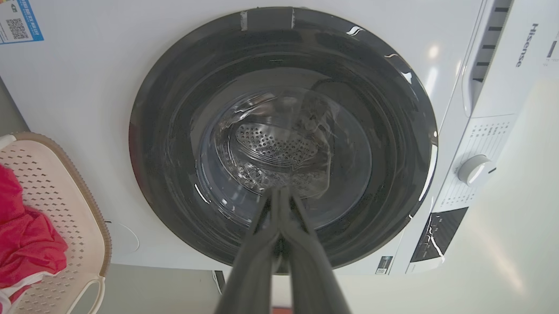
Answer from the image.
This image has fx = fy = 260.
1. Taking 71 centimeters as the threshold, is point <278, 25> beyond it from the camera? Format: JSON
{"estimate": false}
2. Kindly provide the distance between point <278, 25> and point <62, 297>. Use cm. Format: JSON
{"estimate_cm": 56.8}
3. Point <491, 55> or point <213, 188>: which one is farther away from the camera? Format: JSON
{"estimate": "point <213, 188>"}
4. What's the z-distance of point <46, 112> from the camera (cm)? Format: JSON
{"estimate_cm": 46.2}
5. Distance of point <199, 118> from the lens (cm)? Format: JSON
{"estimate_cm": 43.8}
